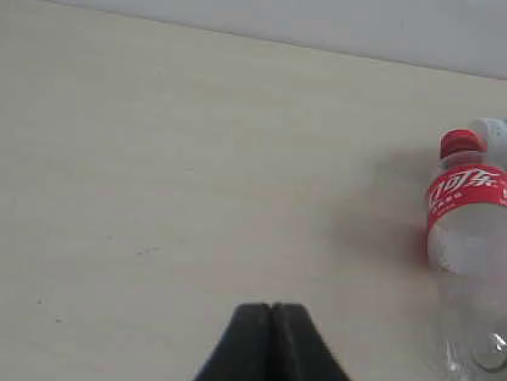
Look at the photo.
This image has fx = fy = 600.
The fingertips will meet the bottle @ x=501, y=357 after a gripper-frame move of 12cm to the right, 13cm down and 17cm forward.
